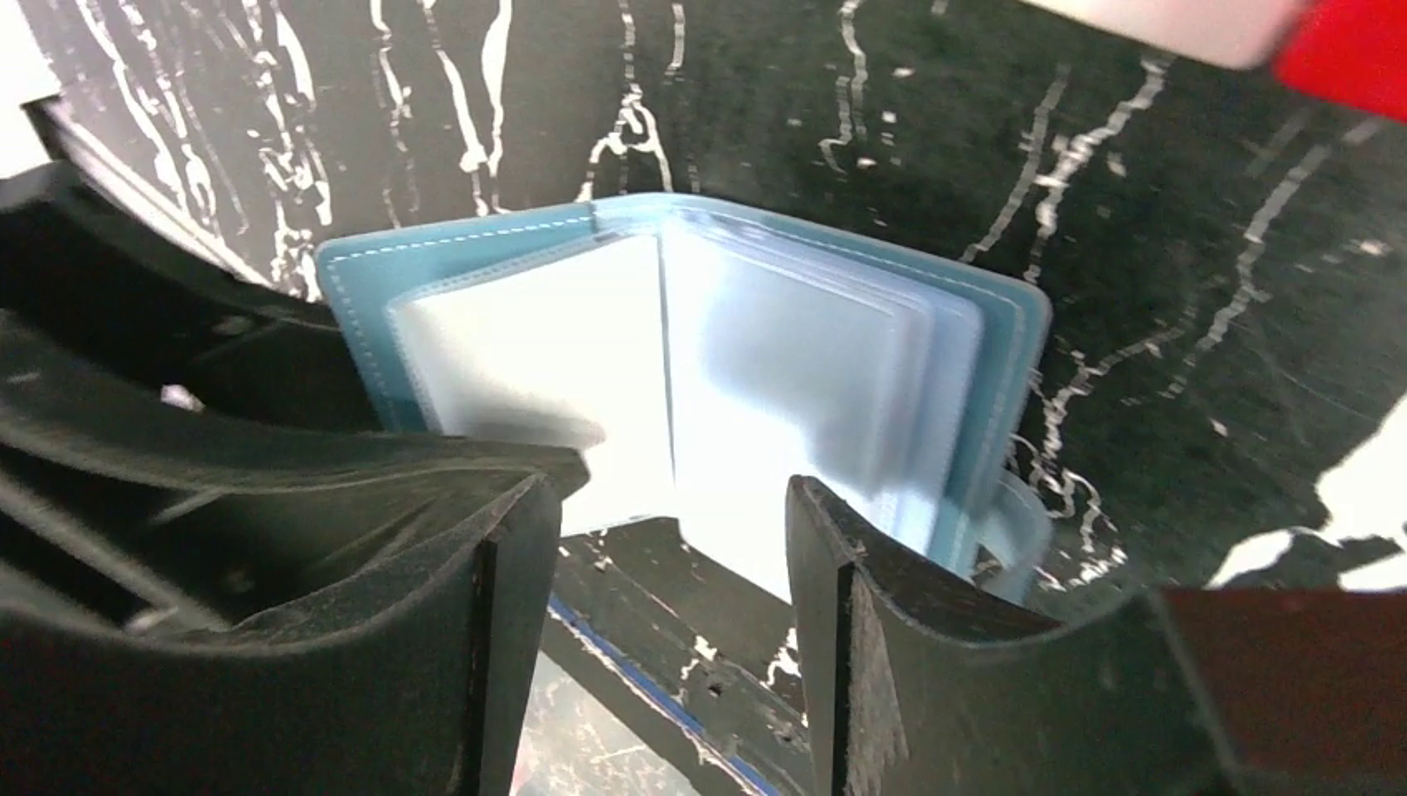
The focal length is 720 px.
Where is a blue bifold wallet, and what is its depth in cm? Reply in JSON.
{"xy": [701, 339], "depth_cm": 16.4}
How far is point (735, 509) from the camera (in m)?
0.187
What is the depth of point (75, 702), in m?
0.038
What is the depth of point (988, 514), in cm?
15.0
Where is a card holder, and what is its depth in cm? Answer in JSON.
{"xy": [407, 281], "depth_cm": 15.5}
